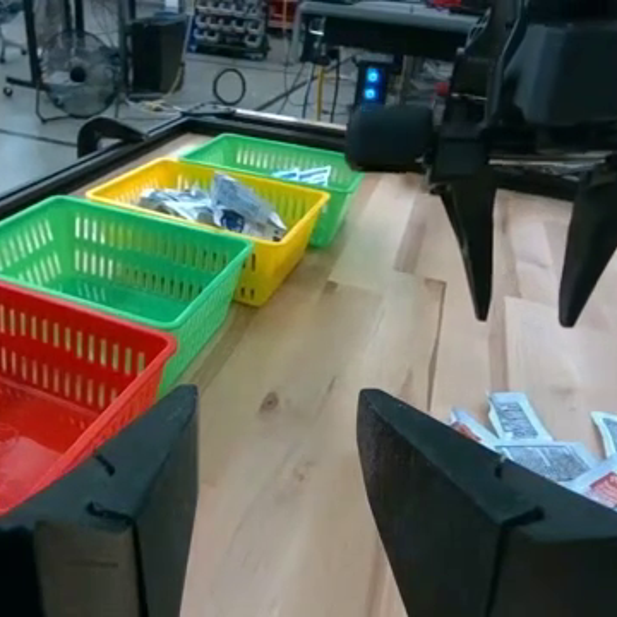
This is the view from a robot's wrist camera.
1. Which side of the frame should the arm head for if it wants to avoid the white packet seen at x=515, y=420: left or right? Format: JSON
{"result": "left"}
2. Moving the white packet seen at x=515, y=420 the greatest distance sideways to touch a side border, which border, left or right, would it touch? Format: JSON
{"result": "left"}
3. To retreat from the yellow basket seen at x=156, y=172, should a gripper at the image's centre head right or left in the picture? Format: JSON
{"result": "right"}
